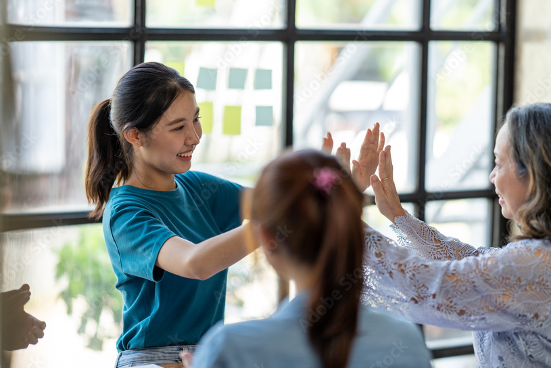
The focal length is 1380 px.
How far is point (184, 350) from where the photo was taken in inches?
147

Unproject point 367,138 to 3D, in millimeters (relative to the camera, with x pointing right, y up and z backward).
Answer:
(239, 119, -3584)

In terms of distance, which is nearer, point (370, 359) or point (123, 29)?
point (370, 359)

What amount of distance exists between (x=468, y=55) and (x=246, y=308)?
1.51 metres

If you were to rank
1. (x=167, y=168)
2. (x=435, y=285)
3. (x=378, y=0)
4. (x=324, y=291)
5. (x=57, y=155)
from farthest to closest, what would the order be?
(x=378, y=0) → (x=57, y=155) → (x=167, y=168) → (x=435, y=285) → (x=324, y=291)

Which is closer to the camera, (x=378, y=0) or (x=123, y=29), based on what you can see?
(x=123, y=29)

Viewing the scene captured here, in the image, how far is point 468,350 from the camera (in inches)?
249

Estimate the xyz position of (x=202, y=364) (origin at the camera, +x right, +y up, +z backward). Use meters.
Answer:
(-0.11, -0.26, -2.01)

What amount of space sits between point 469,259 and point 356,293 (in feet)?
3.03

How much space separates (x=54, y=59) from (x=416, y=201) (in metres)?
1.95

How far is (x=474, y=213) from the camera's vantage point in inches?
251

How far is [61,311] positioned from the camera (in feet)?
16.2

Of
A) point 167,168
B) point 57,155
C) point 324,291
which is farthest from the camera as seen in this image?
point 57,155

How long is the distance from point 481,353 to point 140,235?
0.91 m

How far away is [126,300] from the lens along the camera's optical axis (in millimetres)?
3898

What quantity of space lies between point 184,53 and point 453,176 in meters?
1.66

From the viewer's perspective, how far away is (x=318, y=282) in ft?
6.83

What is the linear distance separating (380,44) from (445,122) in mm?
540

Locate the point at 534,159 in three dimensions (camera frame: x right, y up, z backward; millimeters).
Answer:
(556, 51, -2955)

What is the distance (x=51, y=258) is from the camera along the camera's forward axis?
4.83m

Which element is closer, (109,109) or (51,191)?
(109,109)

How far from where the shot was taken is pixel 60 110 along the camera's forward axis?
4.71 metres

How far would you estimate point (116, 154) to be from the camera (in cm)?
396
